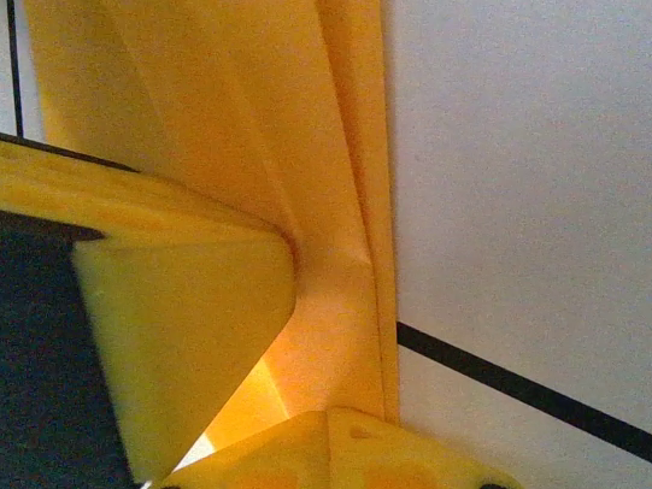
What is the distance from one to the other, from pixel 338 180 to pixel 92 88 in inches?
2.75

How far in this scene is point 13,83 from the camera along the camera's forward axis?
130 mm

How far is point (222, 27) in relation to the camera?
0.273ft

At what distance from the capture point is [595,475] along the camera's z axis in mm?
66

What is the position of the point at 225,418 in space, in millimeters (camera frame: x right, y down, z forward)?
(-23, 41, 109)

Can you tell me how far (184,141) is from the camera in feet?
0.315

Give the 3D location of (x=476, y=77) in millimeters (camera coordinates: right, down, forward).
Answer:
(20, -22, 65)

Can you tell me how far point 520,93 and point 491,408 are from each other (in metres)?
0.046

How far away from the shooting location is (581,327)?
6.4cm

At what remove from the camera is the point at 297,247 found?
0.277 feet

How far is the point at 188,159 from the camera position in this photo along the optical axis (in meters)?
0.096

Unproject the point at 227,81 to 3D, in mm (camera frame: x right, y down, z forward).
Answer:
(-18, -29, 86)

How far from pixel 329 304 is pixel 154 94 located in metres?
0.057

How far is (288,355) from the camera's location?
0.093m

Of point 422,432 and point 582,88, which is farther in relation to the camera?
point 422,432

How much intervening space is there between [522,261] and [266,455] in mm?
47

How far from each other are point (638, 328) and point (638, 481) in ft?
0.072

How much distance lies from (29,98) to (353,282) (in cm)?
10.7

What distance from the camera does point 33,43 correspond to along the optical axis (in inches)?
4.64

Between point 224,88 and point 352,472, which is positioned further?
point 224,88

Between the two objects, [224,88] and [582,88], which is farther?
[224,88]
